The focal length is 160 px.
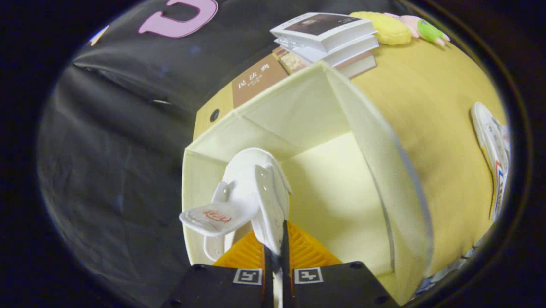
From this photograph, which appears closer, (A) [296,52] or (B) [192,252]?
(B) [192,252]

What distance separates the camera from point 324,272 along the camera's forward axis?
2.18 inches

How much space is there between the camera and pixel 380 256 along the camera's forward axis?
13.7 cm

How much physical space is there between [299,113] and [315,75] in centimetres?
5.3

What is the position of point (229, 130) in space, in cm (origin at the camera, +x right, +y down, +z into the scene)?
(-4.6, -2.9, 16.3)

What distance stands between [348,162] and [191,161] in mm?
216

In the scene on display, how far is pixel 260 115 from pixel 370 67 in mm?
279

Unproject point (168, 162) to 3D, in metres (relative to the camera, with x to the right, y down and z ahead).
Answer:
(-0.505, 0.041, 0.664)

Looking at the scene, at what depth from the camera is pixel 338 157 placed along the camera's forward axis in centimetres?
22.5

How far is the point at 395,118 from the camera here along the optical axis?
0.645 feet

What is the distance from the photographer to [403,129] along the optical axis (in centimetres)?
18.5

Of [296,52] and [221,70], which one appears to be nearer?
[296,52]

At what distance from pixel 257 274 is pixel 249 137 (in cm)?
15.5

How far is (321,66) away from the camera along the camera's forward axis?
0.328 ft

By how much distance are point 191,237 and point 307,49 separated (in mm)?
393

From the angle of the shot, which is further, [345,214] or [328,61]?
[328,61]

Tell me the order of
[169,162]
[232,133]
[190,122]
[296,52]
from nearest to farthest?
[232,133], [296,52], [169,162], [190,122]

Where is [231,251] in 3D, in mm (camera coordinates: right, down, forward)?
(-29, 75, 88)

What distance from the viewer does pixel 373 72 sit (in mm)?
240

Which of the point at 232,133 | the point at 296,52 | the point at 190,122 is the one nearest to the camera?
the point at 232,133

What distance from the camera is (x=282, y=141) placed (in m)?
0.209

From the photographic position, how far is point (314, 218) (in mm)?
212
